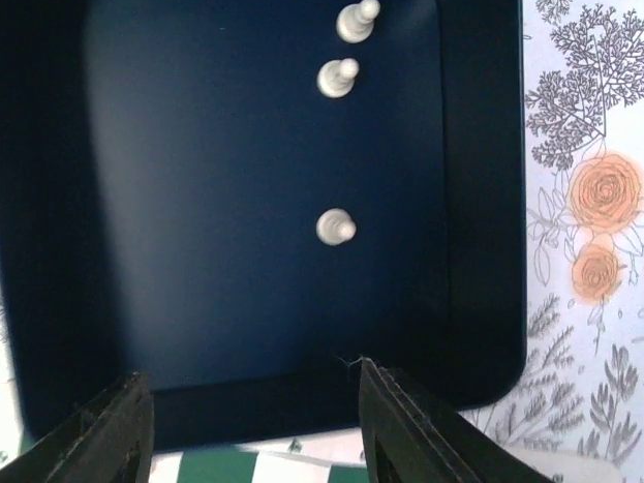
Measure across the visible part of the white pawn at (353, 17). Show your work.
Real span ≈ 1.5 cm
Opposite edges: (340, 12), (373, 25)
Span in the image = √((373 - 340)² + (25 - 12)²) = 35 px
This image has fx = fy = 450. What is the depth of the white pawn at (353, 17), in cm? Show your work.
Depth = focal length · real span / span in the image = 450 · 1.5 / 35 = 19.3 cm
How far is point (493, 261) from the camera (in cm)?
18.1
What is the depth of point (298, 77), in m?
0.199
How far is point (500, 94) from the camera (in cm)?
16.5
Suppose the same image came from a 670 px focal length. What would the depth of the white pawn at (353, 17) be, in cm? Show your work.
Depth = focal length · real span / span in the image = 670 · 1.5 / 35 = 28.7 cm
